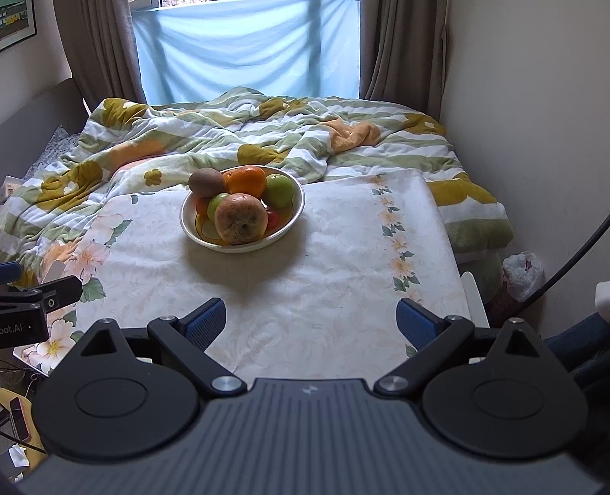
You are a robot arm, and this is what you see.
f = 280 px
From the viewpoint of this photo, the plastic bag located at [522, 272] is 64.1 cm away.
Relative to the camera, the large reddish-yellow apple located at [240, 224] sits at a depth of 34.6 cm.
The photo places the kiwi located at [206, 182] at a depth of 39.8 cm.
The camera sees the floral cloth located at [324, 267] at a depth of 37.4 cm.
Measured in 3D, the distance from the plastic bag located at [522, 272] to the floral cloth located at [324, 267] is 65.4 cm.
